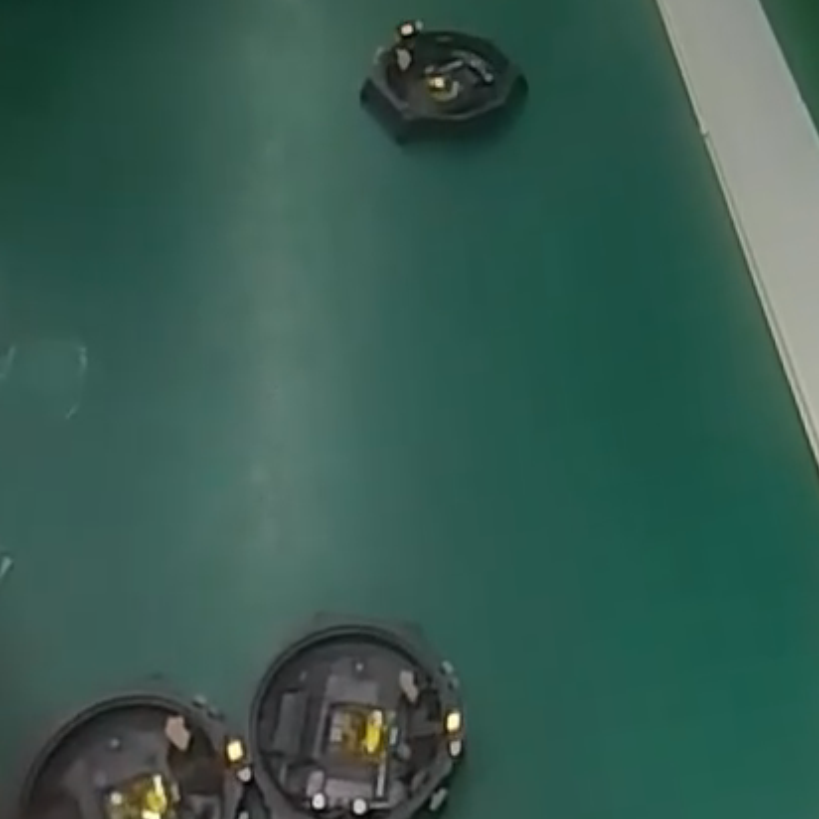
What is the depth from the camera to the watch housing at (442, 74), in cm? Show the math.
Edges: (361, 85), (526, 85)
Real size across the line of sight ≈ 6.0 cm
Size in pixels = 526 - 361 = 165 px
Focal length ≈ 1200 px
Depth = focal length * real size / size in pixels = 1200 * 6.0 / 165 = 43.6 cm
